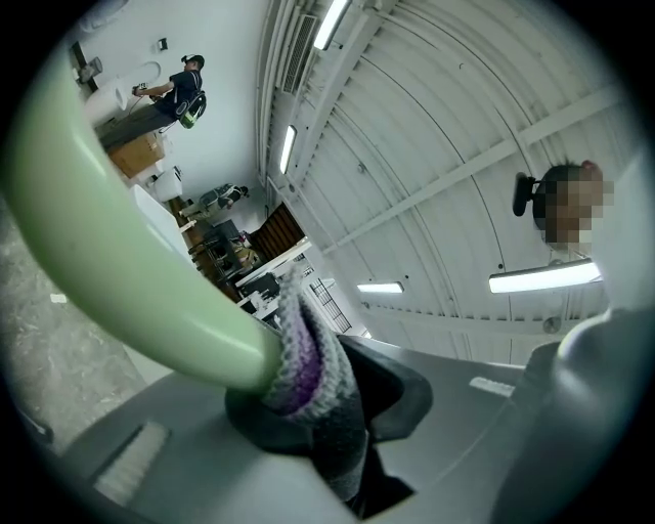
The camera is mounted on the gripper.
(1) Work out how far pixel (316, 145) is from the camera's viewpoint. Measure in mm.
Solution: Somewhere near 2255 millimeters.
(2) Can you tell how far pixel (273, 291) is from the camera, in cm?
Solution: The camera is 363 centimeters from pixel (273, 291).
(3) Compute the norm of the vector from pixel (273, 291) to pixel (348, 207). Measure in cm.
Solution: It's about 260 centimeters.
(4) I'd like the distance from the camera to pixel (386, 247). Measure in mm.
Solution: It's 2451 millimeters away.
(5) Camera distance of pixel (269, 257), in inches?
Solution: 191 inches or so.
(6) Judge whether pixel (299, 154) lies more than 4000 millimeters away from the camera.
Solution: No.
